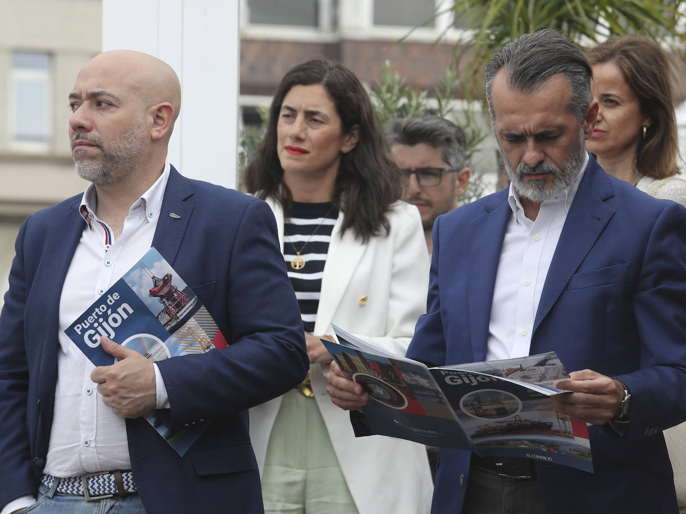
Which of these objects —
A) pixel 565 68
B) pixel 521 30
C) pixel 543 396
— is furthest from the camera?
pixel 521 30

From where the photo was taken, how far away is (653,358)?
4307 mm

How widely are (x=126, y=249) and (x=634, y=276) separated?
1426 mm

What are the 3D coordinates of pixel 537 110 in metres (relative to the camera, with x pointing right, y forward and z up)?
(0.50, 4.63, 0.38)

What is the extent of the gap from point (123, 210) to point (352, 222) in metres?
1.67

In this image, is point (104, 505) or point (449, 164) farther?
point (449, 164)

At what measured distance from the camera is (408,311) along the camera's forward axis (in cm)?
644

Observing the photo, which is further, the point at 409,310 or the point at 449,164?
the point at 449,164

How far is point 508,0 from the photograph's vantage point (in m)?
12.0

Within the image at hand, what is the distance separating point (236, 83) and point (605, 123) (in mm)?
1926

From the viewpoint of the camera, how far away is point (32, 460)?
4.89 m

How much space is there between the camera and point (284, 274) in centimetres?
511

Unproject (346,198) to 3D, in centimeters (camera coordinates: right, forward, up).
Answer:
(1, 692, 22)

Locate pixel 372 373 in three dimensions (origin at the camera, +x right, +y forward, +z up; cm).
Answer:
(7, 451, -29)

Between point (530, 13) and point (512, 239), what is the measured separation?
258 inches

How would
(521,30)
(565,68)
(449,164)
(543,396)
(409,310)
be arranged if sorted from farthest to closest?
(521,30) > (449,164) > (409,310) > (565,68) > (543,396)

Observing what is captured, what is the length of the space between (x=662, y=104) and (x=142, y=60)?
2328mm

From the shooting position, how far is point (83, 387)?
476cm

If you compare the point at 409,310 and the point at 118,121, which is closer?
the point at 118,121

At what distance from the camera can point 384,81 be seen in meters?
14.1

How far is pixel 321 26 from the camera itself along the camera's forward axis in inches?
1446

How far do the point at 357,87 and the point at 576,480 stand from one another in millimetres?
3068

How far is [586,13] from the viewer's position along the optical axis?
40.1 feet
